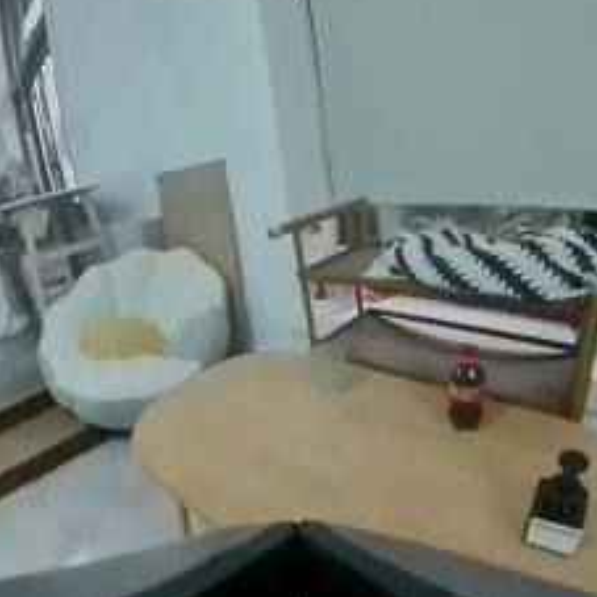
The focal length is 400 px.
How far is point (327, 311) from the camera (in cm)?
148.9
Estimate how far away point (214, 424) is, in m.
0.82
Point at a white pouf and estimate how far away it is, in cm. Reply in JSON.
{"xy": [172, 290], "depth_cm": 177.8}
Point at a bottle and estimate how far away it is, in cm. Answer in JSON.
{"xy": [464, 380], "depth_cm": 64.6}
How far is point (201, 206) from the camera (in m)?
1.75
